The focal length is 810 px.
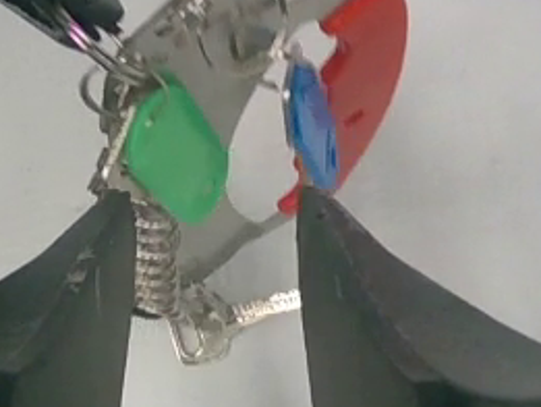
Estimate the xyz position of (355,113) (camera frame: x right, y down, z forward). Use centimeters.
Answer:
(2.3, -2.5, 21.9)

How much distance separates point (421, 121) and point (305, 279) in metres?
0.196

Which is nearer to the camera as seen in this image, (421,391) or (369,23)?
(421,391)

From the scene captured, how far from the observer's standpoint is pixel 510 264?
302 mm

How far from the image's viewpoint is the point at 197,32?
159 mm

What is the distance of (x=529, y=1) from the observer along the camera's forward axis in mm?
337

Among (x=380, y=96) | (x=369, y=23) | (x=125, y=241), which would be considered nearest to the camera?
(x=125, y=241)

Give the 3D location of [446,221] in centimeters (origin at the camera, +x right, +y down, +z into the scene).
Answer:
(6.6, 0.6, 31.1)

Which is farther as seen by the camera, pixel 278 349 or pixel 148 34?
pixel 278 349

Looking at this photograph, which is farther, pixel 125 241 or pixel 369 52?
pixel 369 52

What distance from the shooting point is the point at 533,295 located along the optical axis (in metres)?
0.298

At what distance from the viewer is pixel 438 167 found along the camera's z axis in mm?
318

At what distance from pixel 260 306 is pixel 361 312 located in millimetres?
212

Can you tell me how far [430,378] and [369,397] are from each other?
15 millimetres

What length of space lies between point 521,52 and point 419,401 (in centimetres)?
29.1

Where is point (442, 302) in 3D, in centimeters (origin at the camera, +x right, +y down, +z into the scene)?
(2.0, 1.1, 9.7)

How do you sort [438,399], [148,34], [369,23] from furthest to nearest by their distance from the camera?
[369,23], [148,34], [438,399]

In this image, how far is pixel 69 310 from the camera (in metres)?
0.092

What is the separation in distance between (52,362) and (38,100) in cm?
29.2

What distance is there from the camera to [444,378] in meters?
0.071

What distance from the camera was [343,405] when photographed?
103mm

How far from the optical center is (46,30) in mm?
147

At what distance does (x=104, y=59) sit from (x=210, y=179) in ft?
0.120
